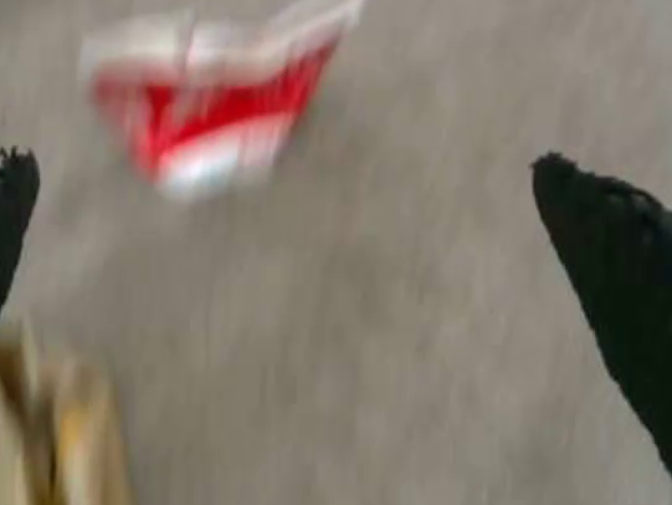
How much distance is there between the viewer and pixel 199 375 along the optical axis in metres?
0.341

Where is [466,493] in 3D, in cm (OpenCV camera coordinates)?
(6.7, 9.5, 34.8)

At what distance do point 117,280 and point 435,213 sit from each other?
0.658ft

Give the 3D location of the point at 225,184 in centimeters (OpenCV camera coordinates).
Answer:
(-7.1, -3.3, 38.0)

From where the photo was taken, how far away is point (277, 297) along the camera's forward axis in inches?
14.27

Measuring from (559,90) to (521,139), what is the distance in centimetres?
4.6

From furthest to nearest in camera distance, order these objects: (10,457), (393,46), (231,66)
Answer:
(393,46) → (231,66) → (10,457)

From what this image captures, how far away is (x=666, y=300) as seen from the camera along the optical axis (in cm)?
9.9

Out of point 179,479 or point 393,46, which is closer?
point 179,479

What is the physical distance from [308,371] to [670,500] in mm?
199

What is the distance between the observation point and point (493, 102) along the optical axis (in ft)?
1.415

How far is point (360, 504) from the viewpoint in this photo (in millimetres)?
336

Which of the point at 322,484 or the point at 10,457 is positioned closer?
the point at 10,457

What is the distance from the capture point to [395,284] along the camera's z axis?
378mm

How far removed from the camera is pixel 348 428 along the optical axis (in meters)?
0.347

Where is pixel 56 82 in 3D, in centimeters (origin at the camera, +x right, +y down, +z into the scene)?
(-19.1, -8.6, 38.3)

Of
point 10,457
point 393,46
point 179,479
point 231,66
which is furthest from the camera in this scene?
point 393,46

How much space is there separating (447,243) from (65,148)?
249mm

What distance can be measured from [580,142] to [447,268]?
0.400 ft

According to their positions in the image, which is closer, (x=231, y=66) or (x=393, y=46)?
(x=231, y=66)

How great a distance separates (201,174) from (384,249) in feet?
0.394

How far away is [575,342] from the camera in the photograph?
15.15 inches

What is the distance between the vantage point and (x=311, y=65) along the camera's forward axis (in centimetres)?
40.3
